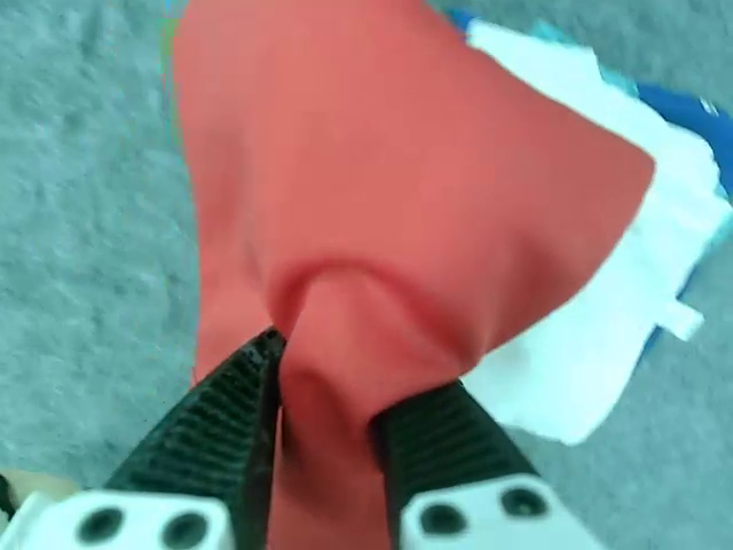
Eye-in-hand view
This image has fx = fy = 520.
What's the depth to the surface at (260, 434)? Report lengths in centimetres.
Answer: 9.8 centimetres
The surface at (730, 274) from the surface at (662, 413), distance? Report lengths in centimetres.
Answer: 9.9 centimetres
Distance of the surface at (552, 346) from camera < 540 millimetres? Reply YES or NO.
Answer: YES
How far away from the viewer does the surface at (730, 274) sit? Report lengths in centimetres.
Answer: 32.4 centimetres
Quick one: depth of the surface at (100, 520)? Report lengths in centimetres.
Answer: 7.4 centimetres
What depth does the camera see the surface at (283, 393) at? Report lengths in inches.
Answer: 4.6 inches
